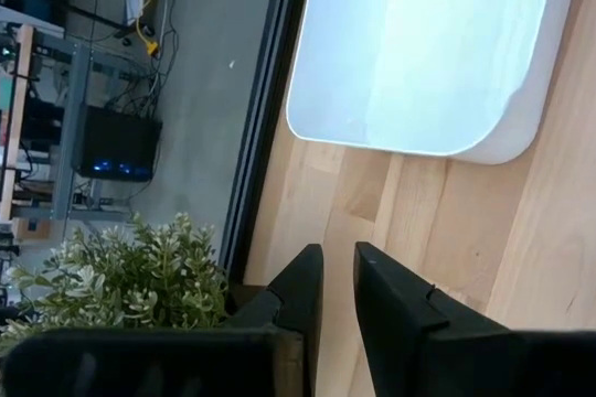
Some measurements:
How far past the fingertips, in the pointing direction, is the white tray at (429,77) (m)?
0.178 meters
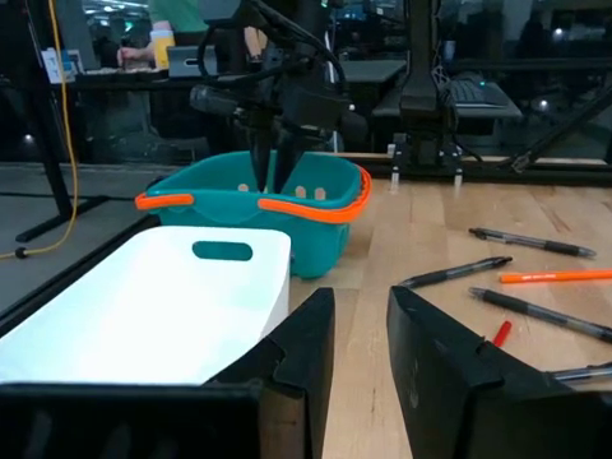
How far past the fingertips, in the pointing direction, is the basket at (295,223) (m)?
0.283 meters
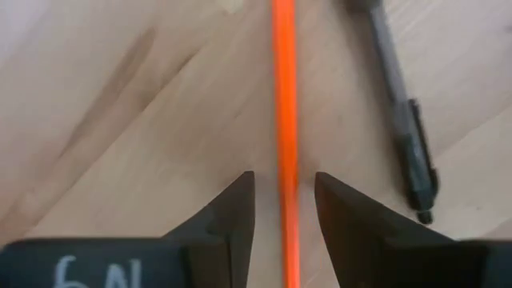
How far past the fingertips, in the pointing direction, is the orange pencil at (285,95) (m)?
0.009 meters
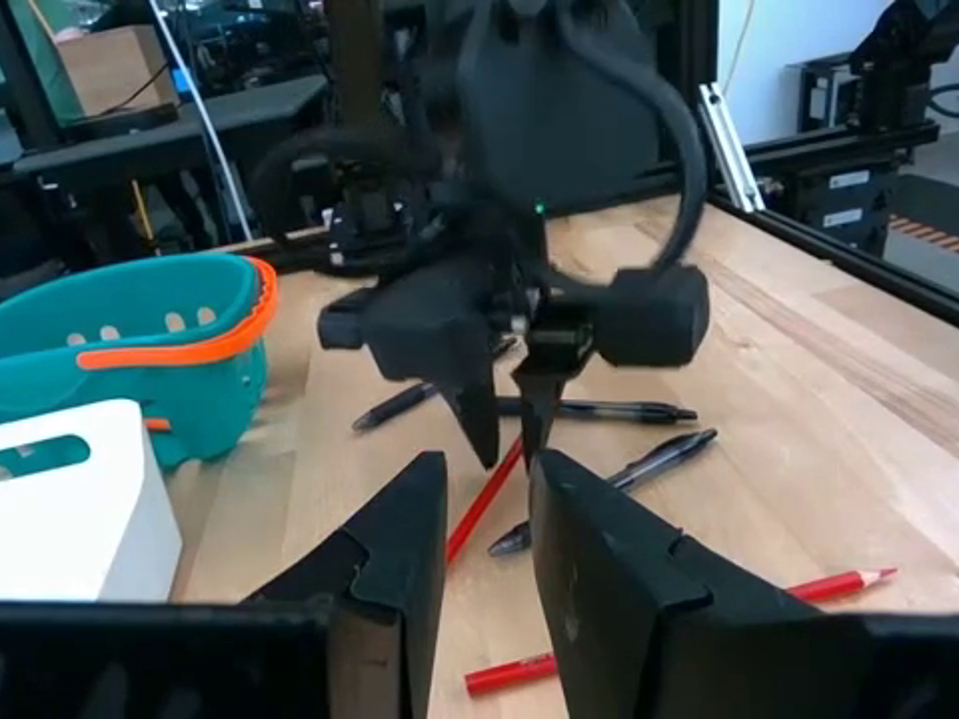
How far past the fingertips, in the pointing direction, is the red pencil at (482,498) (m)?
0.203 meters
